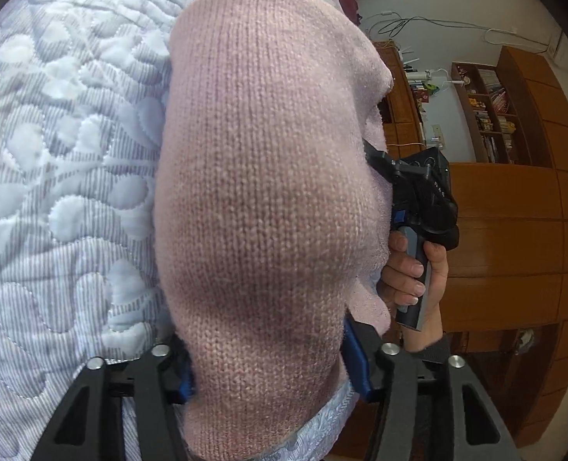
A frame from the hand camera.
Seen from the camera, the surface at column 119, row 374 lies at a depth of 2.4 in.
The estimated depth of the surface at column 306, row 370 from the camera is 3.2 in.
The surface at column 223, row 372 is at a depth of 2.9 in.
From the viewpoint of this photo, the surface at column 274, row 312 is 3.0 in away.
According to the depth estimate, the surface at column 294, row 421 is 3.3 in from the camera.
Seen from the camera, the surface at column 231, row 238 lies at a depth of 2.8 in.
